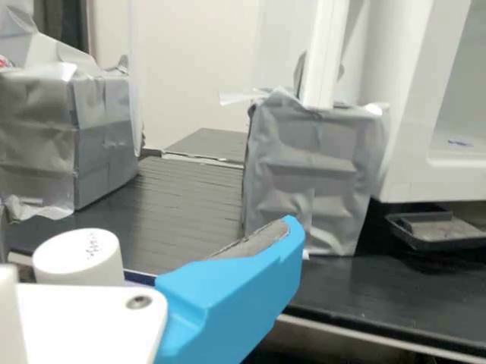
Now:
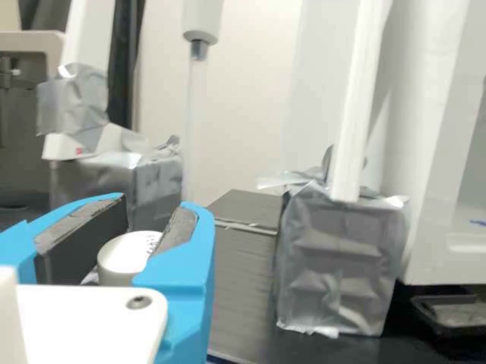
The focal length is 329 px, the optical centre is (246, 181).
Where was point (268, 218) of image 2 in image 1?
[239, 153]
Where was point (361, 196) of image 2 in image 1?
[336, 107]
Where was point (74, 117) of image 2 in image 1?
out of view
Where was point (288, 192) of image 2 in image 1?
[254, 105]
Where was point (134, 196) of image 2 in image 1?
[73, 117]
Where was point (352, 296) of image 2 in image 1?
[324, 216]
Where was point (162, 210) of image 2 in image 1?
[114, 137]
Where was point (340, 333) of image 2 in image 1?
[311, 254]
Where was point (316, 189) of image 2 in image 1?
[285, 95]
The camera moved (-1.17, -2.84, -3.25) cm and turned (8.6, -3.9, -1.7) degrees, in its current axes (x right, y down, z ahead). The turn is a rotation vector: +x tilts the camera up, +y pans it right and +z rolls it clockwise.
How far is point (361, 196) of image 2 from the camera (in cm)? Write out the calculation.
Same point in image 1: (336, 107)
Lens distortion: small
With the camera's turn undone = (336, 107) rotated by (-8.6, 3.9, 1.7) degrees = (360, 160)
Shift in y = 160 − 196 = -36 px
Pixels from centre = 160 − 181 = -21 px
Depth = (focal length × move down − pixels from centre × move ahead) / shift = (329 × (-2.84) − (-21) × (-3.25)) / (-36) = (-934.36 − 68.25) / (-36) = -1002.61 / (-36) = 27.9 cm
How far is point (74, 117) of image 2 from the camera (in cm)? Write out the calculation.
Same point in image 1: out of view, so can't triangulate
Depth by eye ≈ 30.9 cm
